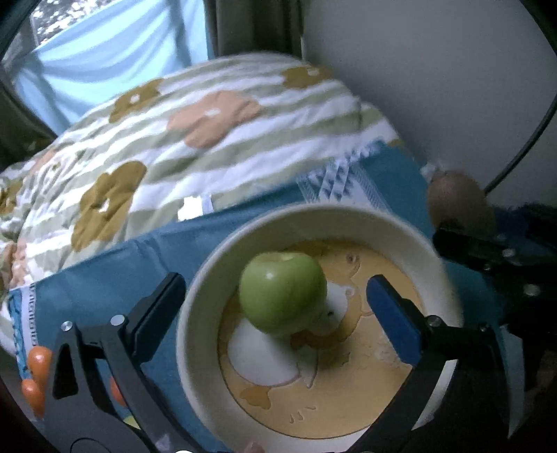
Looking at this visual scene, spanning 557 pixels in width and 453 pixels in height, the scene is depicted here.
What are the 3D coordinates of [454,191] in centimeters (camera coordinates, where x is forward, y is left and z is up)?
(8.5, -9.4, 1.2)

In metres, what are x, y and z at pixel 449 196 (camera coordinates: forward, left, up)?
(0.086, -0.091, 0.009)

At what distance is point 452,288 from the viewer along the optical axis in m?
0.115

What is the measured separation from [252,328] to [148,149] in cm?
57.0

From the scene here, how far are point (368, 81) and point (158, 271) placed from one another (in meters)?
0.947

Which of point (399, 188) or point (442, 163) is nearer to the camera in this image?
point (399, 188)

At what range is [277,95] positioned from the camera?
2.069 feet

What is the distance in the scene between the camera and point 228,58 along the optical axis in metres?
0.786

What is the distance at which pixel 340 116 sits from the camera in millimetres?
537

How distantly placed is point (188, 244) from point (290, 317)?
11.4 cm

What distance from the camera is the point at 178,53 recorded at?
912mm

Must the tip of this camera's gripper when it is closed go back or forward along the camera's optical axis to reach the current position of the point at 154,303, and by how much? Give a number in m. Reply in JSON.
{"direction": "back", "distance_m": 0.053}

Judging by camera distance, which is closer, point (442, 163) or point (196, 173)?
point (196, 173)

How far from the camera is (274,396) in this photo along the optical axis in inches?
4.28

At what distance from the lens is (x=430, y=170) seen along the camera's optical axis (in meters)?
0.576

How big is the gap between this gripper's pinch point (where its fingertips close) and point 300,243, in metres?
0.040

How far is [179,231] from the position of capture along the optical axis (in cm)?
18.1

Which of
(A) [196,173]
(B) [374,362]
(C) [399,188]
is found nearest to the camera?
(B) [374,362]

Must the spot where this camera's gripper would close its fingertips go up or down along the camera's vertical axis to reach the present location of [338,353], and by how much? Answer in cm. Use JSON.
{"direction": "down", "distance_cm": 6.5}

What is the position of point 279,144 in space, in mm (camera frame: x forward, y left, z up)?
(508, -4, 170)

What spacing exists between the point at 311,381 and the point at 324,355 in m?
0.022

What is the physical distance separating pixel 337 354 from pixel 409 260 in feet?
0.299

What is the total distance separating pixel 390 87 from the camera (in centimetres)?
62.5

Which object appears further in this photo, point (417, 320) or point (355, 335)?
point (355, 335)

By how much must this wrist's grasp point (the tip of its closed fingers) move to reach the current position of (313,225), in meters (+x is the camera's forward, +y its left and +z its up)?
(0.028, -0.027, 0.026)

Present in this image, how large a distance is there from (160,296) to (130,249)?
0.125m

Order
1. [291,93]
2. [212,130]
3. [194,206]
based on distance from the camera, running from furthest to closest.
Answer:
[291,93]
[212,130]
[194,206]
